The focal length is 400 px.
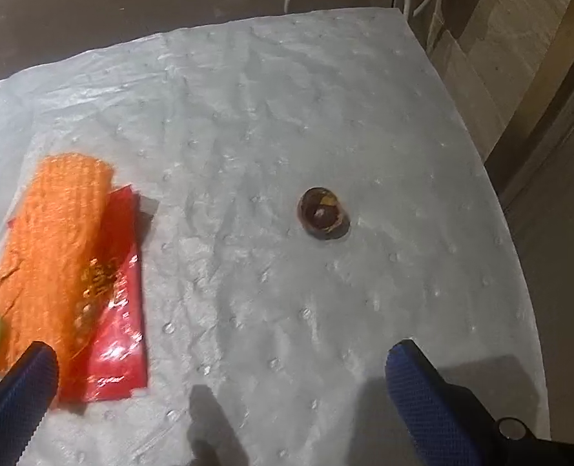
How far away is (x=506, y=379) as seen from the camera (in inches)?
6.86

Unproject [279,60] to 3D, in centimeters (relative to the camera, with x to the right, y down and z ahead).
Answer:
(-0.2, -12.2, 26.6)

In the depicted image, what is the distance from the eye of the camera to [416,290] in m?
0.195

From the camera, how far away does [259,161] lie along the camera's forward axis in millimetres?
228

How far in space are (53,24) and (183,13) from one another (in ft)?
0.457

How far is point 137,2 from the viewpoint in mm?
328

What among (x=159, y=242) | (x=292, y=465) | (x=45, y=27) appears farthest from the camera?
(x=45, y=27)

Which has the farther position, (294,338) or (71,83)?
(71,83)

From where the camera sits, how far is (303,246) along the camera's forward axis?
206 mm

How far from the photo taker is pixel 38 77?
0.887 ft

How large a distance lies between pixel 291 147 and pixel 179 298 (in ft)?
0.355

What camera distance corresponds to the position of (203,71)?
0.263m

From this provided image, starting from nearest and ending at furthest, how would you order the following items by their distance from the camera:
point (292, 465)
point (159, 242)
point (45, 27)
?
point (292, 465), point (159, 242), point (45, 27)

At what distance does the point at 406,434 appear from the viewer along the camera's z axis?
166 millimetres

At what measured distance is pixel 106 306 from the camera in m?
0.185

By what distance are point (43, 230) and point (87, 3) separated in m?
0.276

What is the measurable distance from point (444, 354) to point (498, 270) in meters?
0.058

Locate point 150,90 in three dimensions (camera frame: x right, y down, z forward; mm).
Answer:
(-94, -101, 256)

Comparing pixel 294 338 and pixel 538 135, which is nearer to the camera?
pixel 294 338

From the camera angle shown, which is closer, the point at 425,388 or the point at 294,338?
the point at 425,388

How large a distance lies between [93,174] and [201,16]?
26.8cm

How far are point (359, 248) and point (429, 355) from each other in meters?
0.066

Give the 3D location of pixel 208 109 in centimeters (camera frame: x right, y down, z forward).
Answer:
(-4.9, -8.0, 24.6)
